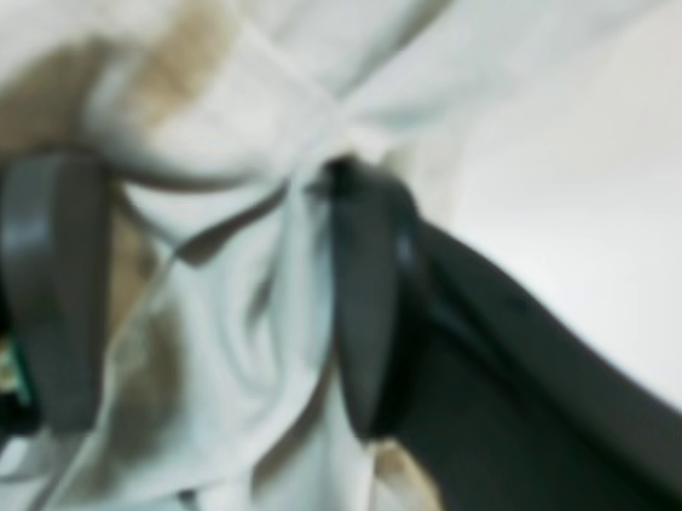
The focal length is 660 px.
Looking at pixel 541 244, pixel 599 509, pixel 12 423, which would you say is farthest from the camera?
pixel 541 244

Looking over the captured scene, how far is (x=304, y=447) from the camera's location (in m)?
0.124

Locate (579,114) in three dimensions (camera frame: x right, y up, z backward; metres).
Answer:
(0.048, 0.029, -0.150)

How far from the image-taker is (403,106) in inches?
4.58

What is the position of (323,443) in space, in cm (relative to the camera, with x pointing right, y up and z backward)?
(-0.4, -3.4, -12.2)

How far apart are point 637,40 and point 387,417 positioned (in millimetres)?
101

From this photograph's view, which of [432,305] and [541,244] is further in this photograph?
[541,244]

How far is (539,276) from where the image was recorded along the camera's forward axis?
0.159 metres

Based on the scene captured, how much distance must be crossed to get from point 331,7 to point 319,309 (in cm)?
5.0

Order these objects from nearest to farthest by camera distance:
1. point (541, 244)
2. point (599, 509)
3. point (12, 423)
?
point (599, 509) < point (12, 423) < point (541, 244)

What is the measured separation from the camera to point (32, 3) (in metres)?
0.089

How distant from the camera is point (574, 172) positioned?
0.503ft

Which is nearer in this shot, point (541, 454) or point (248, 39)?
point (541, 454)

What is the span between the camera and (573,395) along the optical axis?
68 mm

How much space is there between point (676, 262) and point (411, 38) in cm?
9.4

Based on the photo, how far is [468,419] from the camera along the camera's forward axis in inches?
3.25

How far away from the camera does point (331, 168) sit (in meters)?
0.110

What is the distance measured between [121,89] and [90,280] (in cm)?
3.0

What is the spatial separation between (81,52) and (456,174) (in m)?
0.078

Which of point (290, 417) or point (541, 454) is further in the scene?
point (290, 417)

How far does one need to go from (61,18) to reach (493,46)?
7.1 centimetres

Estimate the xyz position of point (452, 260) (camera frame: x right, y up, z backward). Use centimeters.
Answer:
(1.4, -0.1, -9.1)

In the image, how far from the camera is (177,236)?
107 millimetres
